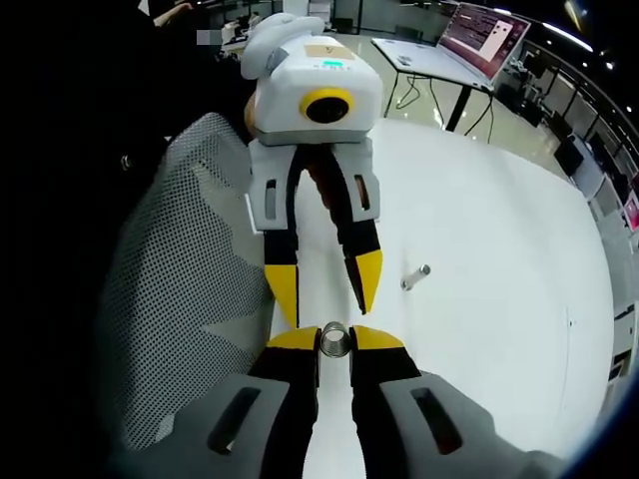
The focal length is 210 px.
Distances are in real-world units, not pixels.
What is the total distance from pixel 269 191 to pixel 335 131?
5.8cm

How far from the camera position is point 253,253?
0.25m

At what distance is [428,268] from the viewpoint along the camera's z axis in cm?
19.3

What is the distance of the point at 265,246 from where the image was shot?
0.13 metres

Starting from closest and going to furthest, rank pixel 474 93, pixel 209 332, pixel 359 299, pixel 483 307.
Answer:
pixel 359 299
pixel 209 332
pixel 483 307
pixel 474 93

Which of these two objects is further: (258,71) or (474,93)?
(474,93)

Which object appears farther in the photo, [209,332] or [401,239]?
[401,239]

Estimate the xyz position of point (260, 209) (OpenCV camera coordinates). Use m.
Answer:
(-0.043, -0.018, 0.130)

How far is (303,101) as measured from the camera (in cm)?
8.7

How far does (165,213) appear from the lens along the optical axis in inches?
5.62

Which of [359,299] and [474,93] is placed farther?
[474,93]

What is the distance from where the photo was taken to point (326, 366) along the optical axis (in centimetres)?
20.1

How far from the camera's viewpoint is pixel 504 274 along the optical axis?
0.810 feet

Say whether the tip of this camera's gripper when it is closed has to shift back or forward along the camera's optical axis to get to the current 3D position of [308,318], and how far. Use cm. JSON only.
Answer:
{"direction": "forward", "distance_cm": 10.3}

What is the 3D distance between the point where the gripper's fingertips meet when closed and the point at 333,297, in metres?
0.12

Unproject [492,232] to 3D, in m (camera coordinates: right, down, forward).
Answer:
(0.285, -0.008, 0.284)

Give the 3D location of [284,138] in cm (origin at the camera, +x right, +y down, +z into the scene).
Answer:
(-2.8, -6.3, 12.2)

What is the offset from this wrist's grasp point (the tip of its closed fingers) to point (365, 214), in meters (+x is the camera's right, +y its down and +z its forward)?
(0.022, -0.077, 0.019)

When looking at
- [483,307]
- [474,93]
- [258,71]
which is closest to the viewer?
[258,71]

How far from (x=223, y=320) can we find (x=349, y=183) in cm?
18.6

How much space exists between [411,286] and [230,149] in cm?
25.8

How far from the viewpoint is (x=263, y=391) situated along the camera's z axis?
5.0 centimetres

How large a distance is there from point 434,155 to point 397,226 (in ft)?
0.68

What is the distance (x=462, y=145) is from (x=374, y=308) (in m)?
0.44

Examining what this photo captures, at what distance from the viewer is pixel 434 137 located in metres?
0.40

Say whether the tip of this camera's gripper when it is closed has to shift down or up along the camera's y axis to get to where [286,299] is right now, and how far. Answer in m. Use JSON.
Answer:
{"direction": "up", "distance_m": 0.020}

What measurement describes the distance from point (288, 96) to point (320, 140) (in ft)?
0.17
